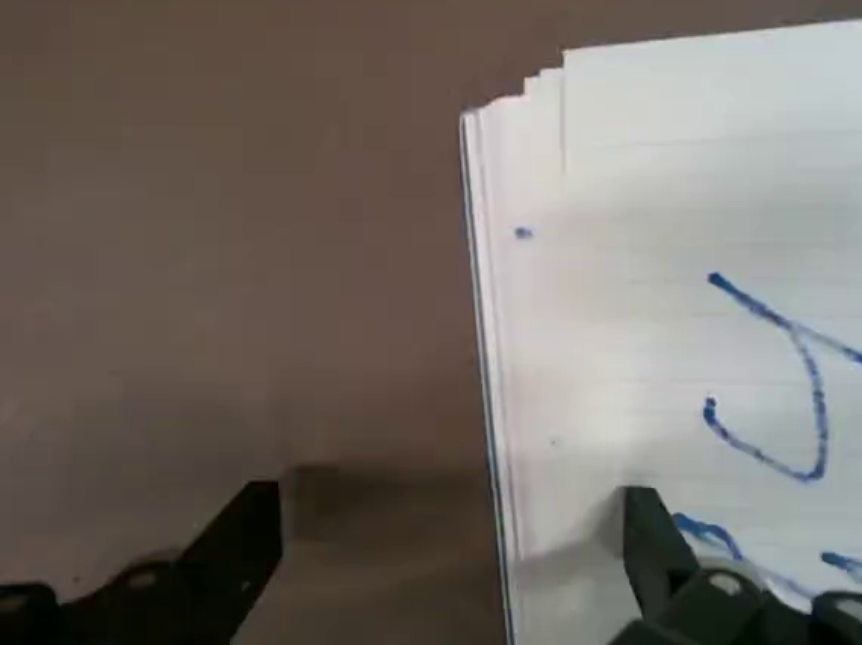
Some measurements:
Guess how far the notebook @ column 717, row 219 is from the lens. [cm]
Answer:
13.7
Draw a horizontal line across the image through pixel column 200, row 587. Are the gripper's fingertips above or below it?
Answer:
above
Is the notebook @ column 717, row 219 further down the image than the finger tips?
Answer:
no
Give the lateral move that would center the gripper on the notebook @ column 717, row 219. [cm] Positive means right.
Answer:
+6.2
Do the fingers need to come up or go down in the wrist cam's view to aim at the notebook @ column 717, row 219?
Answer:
up
